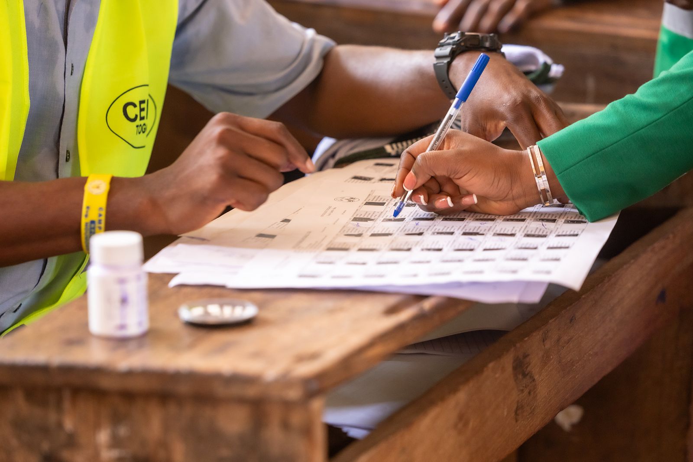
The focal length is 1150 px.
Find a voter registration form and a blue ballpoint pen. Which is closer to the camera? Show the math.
Voter registration form: at (381, 242), depth ~ 85.5 cm
Blue ballpoint pen: at (450, 116), depth ~ 95.0 cm
Comparison: 85.5 < 95.0
Answer: voter registration form
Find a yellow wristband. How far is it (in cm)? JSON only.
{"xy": [94, 207], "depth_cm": 88.2}
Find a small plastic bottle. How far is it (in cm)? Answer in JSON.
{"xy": [117, 286], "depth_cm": 69.2}
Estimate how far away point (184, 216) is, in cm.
87.6
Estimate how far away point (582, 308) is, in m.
0.93
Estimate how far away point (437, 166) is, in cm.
91.2
